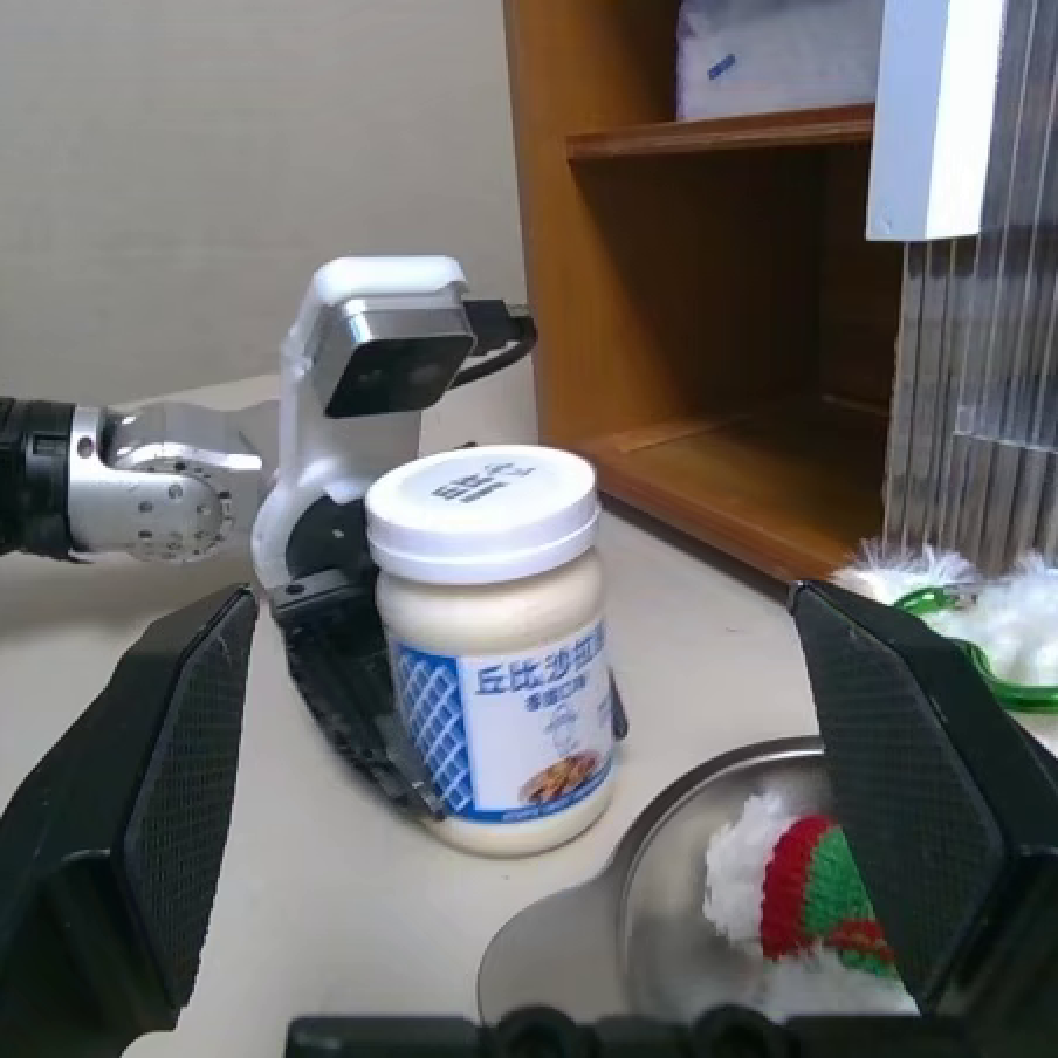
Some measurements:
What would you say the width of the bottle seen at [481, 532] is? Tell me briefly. That'd be about 5.3 centimeters.
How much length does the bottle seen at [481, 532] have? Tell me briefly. I'd guess 10.8 centimeters.
